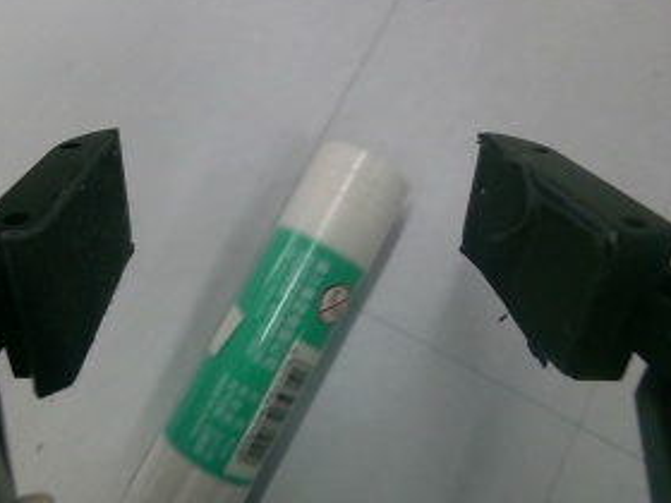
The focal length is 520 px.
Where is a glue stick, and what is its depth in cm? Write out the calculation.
Location: (202, 465)
Endpoints: (227, 316), (315, 364)
Apparent span = √((315 − 227)² + (364 − 316)²) = 100 px
Real span ≈ 2.4 cm
Distance from the camera = focal length × real span ÷ apparent span = 520 × 2.4 ÷ 100 = 12.5 cm
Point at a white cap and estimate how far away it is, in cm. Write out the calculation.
Location: (346, 202)
Endpoints: (303, 175), (393, 224)
Apparent span = √((393 − 303)² + (224 − 175)²) = 102 px
Real span ≈ 2.6 cm
Distance from the camera = focal length × real span ÷ apparent span = 520 × 2.6 ÷ 102 = 13.3 cm
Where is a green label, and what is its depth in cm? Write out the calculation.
Location: (231, 415)
Endpoints: (201, 468), (322, 247)
Apparent span = √((322 − 201)² + (468 − 247)²) = 252 px
Real span ≈ 5.6 cm
Distance from the camera = focal length × real span ÷ apparent span = 520 × 5.6 ÷ 252 = 11.6 cm
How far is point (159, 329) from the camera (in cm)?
14.7
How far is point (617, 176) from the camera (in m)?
0.143
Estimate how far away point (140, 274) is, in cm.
15.1
